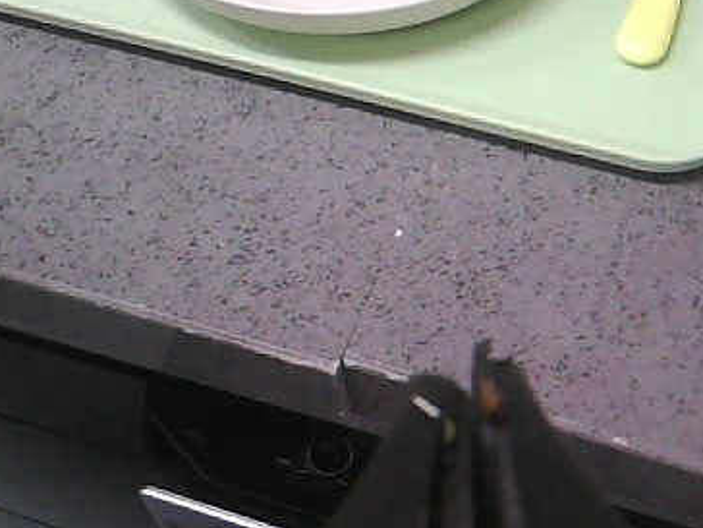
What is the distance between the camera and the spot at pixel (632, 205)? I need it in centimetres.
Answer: about 35.3 cm
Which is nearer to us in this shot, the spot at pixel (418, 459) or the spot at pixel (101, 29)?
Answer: the spot at pixel (418, 459)
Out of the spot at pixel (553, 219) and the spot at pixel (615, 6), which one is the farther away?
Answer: the spot at pixel (615, 6)
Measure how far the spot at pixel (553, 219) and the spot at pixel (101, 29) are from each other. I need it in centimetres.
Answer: about 21.2 cm
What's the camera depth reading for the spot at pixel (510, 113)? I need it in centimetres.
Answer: about 38.3 cm
